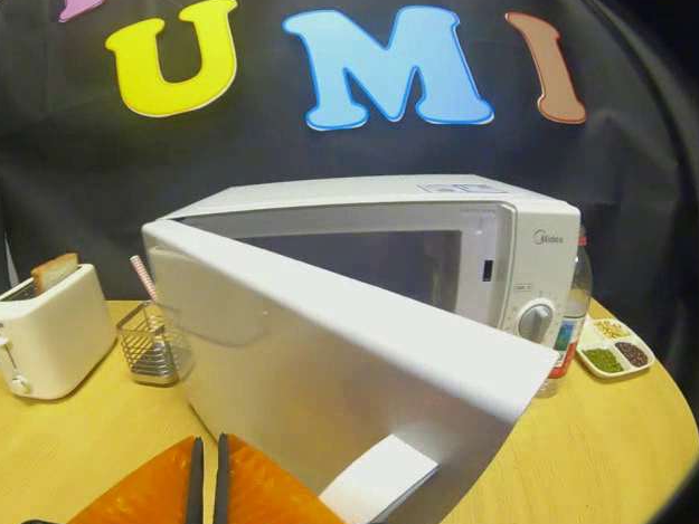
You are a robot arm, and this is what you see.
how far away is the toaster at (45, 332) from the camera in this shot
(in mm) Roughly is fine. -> 330
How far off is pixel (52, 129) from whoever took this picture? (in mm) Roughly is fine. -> 601
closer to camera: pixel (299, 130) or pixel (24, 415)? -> pixel (24, 415)
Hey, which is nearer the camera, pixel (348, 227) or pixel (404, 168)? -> pixel (348, 227)
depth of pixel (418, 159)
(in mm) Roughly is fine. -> 652
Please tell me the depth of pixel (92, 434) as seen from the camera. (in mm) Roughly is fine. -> 290
